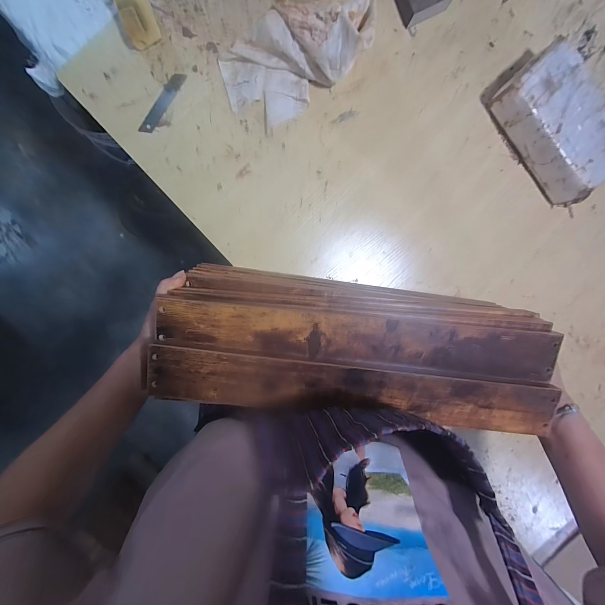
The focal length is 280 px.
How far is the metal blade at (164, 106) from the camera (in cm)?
39.0
